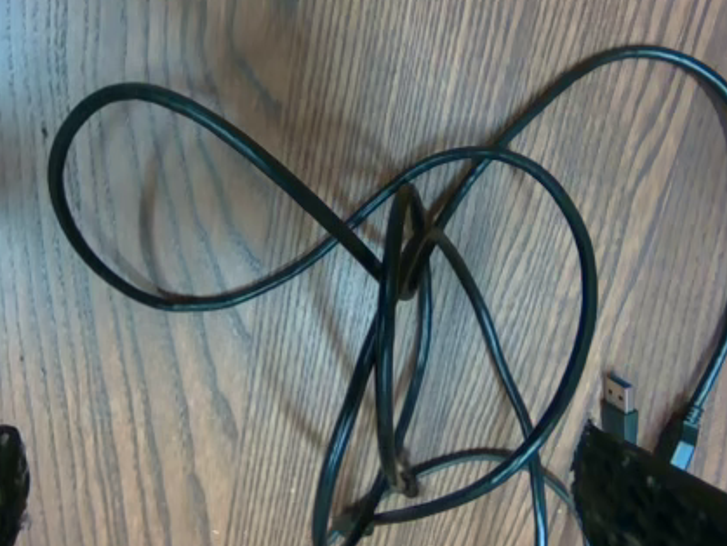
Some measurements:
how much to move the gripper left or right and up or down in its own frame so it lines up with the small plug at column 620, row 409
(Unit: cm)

Right by 14.5cm, down by 10.3cm.

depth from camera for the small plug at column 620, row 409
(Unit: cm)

Approx. 25.8cm.

